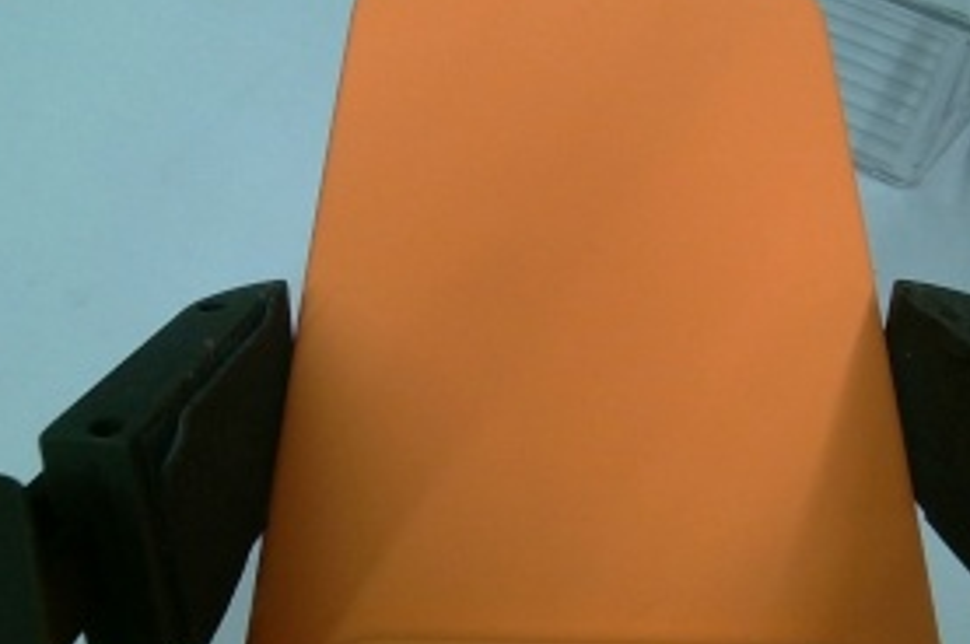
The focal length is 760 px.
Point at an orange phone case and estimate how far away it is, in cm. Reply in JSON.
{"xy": [593, 341], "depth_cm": 8.8}
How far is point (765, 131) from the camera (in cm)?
10.1
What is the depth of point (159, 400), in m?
0.07
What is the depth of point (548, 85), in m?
0.10
